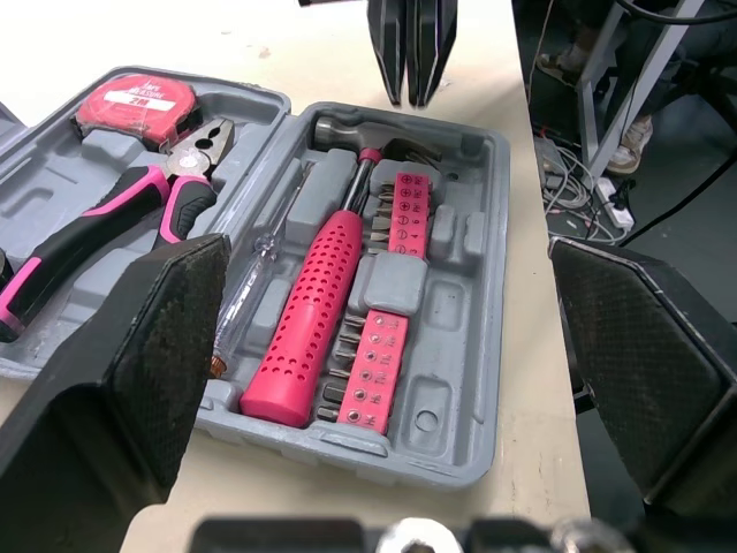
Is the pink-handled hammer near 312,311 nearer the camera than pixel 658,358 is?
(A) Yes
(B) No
B
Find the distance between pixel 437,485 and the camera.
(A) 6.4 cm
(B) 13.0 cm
B
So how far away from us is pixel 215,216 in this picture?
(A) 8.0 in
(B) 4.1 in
A
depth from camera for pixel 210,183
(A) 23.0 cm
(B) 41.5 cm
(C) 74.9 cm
A
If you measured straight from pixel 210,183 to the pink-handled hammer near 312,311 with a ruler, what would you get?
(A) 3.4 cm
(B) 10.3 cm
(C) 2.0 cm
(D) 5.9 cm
B
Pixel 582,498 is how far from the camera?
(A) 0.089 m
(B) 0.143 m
B
